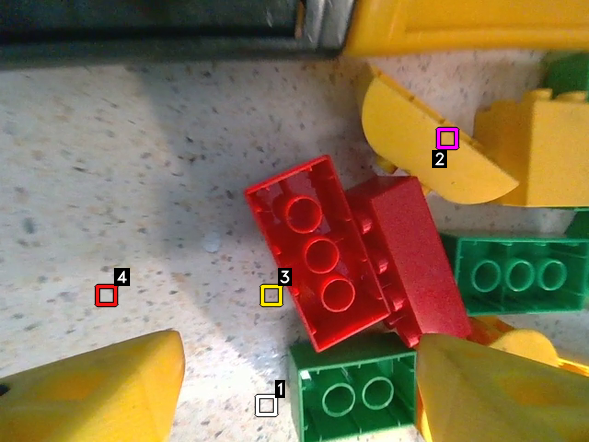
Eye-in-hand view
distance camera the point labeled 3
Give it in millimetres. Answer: 148 millimetres
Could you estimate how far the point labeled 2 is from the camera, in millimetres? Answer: 118 millimetres
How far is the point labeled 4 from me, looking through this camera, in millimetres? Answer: 135 millimetres
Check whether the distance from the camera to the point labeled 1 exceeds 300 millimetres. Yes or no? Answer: no
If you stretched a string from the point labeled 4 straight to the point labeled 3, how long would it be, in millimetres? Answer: 63 millimetres
